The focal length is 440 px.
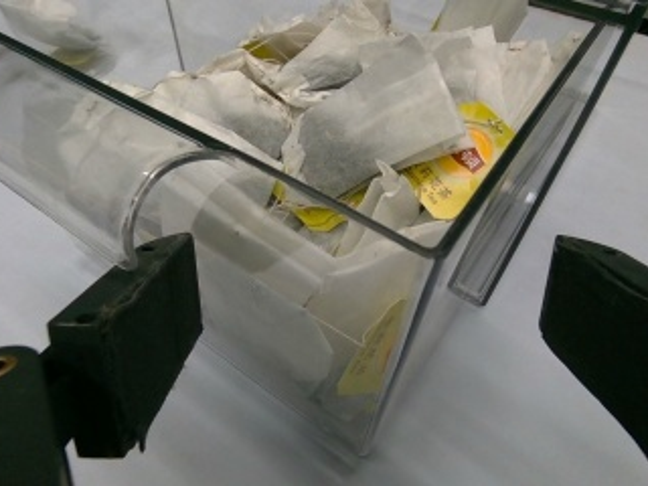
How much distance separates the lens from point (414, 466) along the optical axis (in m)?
0.134

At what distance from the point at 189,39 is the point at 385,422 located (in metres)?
0.165

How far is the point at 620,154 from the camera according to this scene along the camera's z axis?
0.787ft

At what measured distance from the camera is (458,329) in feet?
0.541

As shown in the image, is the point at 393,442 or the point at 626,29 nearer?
the point at 626,29

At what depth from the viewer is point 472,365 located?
0.156 metres

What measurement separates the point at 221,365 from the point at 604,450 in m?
0.129

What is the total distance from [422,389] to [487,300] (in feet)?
0.151

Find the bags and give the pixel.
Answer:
[381,112]

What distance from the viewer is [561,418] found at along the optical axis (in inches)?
5.68

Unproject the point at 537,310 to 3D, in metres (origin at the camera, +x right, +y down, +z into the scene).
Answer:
(0.084, 0.027, 0.171)

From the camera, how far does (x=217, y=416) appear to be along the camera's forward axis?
0.144 meters

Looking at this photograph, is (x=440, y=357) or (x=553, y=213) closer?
(x=440, y=357)

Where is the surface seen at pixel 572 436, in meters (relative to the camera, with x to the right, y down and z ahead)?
(0.081, 0.063, 0.141)

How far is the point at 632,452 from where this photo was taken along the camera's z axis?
13.8cm

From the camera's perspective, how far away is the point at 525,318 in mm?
169

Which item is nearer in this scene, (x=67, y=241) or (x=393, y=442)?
(x=393, y=442)

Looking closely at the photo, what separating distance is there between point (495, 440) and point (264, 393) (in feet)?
0.251
